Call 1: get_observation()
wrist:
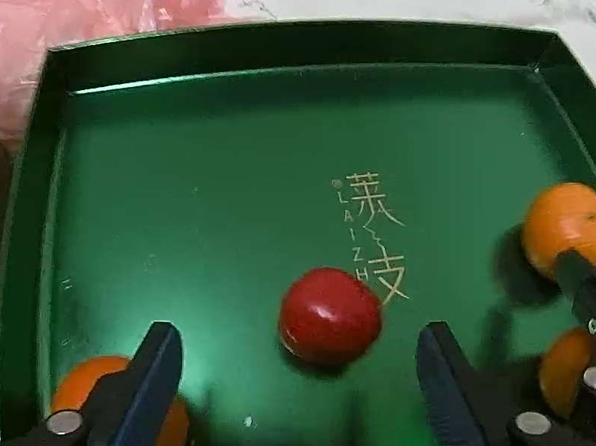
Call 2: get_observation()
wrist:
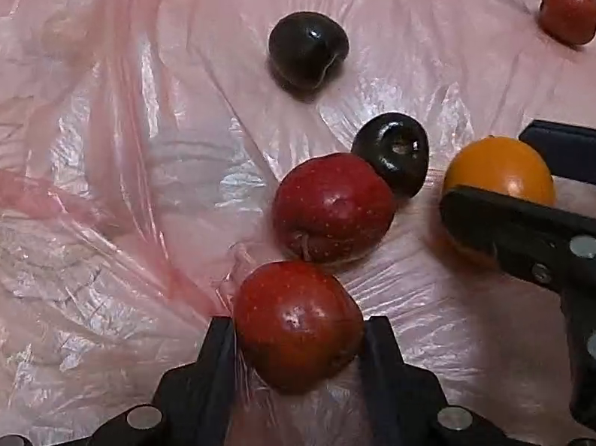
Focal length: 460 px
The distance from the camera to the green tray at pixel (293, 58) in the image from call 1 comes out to 23.5 centimeters.
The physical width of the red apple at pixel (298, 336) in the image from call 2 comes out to 3.0 centimeters.
